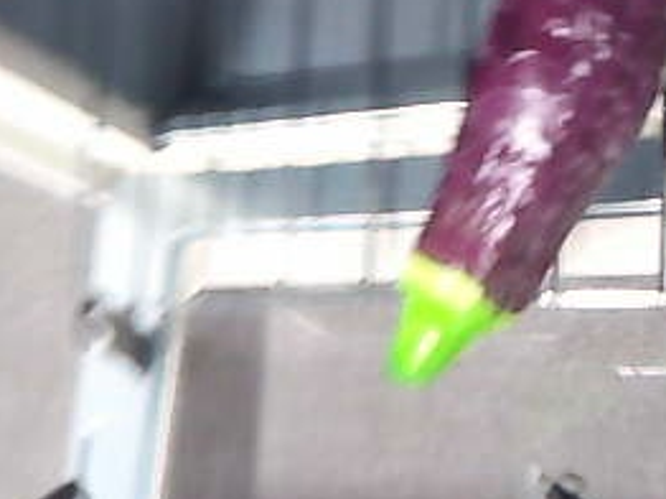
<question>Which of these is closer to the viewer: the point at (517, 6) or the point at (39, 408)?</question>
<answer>The point at (517, 6)</answer>
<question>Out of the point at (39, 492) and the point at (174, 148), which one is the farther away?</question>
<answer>The point at (39, 492)</answer>
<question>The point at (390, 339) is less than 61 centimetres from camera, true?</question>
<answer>Yes</answer>
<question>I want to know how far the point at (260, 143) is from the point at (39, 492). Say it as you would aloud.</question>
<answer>Sixteen centimetres</answer>
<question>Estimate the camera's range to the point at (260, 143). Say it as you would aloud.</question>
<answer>Thirty-three centimetres</answer>
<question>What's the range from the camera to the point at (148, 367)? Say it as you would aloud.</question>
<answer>Thirty-nine centimetres</answer>
